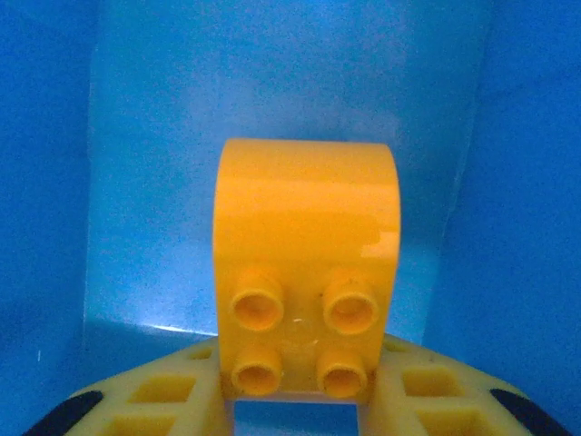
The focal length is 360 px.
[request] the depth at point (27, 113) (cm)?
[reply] 9.4 cm
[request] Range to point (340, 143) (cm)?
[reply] 7.1 cm
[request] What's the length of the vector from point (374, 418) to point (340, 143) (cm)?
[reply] 5.4 cm
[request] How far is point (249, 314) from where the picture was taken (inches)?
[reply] 2.5 in
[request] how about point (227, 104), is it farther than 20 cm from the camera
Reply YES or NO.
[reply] NO
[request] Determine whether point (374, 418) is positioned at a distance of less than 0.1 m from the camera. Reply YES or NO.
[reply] YES
